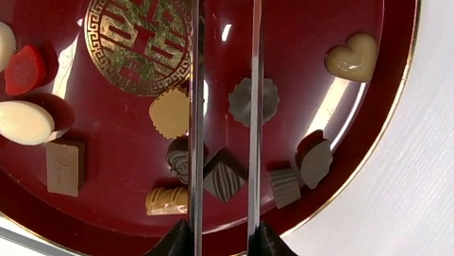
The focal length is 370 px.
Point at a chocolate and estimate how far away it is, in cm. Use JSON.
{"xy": [65, 173], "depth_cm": 24.1}
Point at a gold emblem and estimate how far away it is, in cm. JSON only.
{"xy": [137, 25], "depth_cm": 21.7}
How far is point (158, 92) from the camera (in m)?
0.23
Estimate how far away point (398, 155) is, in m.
0.25
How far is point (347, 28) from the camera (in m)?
0.21
